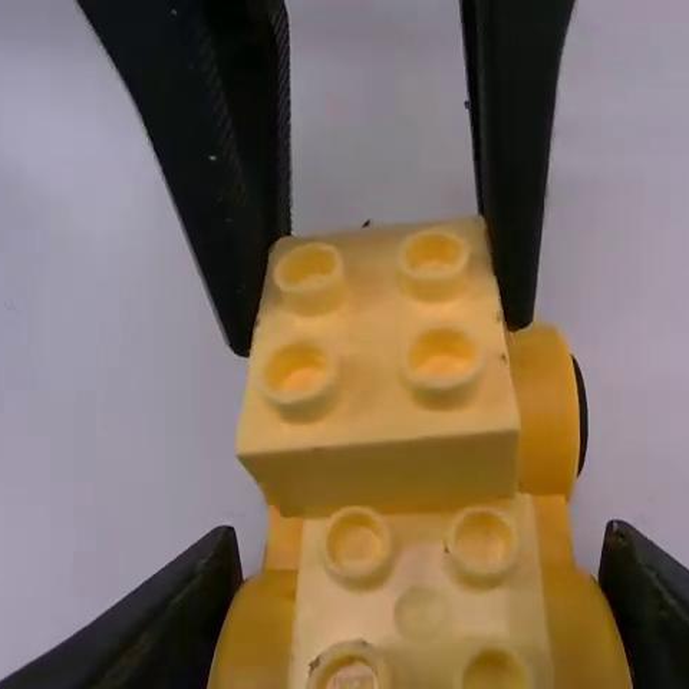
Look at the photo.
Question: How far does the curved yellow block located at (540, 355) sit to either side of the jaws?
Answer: right by 20 mm

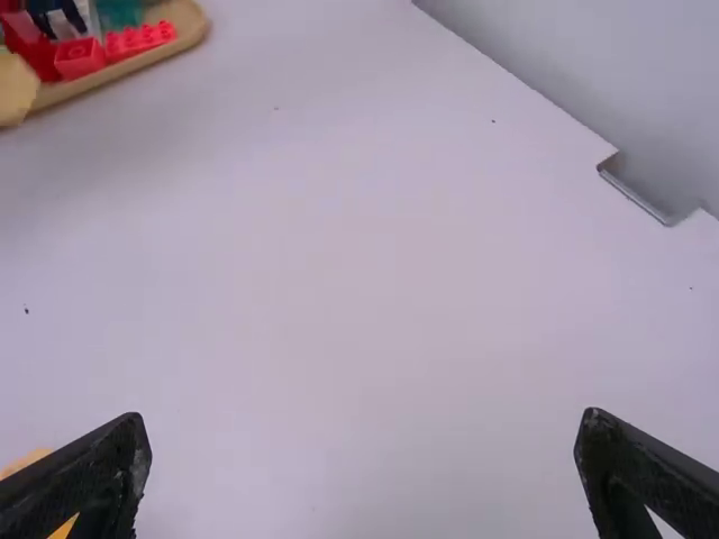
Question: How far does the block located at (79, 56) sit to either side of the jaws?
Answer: left by 242 mm

